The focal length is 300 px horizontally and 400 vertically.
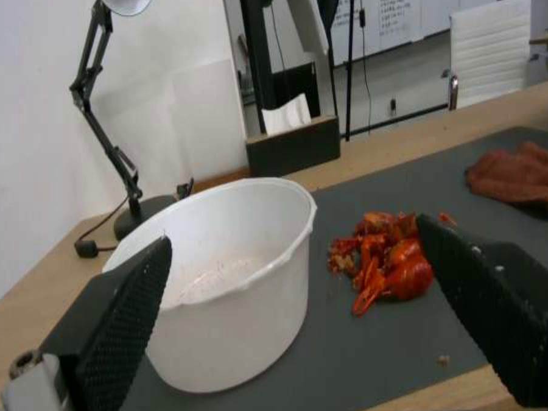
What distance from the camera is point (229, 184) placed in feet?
1.406

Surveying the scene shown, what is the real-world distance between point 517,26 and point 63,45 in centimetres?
232.1

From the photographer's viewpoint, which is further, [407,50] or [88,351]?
[407,50]

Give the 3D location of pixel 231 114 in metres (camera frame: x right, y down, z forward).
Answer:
(-0.110, -0.174, 0.762)

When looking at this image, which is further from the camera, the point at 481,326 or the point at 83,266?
the point at 83,266

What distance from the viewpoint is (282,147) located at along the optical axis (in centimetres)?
71.5

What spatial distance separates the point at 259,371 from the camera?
27.6 centimetres

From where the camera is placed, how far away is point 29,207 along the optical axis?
75.9 cm

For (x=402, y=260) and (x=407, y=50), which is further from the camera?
(x=407, y=50)

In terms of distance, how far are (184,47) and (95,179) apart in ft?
1.145

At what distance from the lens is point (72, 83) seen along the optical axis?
70.2cm

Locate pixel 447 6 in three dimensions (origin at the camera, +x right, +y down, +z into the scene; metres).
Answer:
(1.409, -1.212, 2.439)

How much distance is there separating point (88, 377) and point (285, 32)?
270.0cm

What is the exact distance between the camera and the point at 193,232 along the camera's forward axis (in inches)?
16.48

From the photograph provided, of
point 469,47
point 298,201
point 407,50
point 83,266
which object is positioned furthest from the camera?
point 407,50

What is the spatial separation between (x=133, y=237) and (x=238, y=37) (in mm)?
2356

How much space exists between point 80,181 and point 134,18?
34.5cm

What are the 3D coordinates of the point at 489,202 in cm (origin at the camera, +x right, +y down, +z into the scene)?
(33.0, -0.3, 46.1)

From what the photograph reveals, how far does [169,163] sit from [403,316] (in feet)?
2.148

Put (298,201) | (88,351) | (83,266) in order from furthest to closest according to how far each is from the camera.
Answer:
(83,266)
(298,201)
(88,351)

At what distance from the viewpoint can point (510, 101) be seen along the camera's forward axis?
0.825 m

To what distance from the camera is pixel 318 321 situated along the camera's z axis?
1.065 ft

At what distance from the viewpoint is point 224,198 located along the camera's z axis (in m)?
0.426
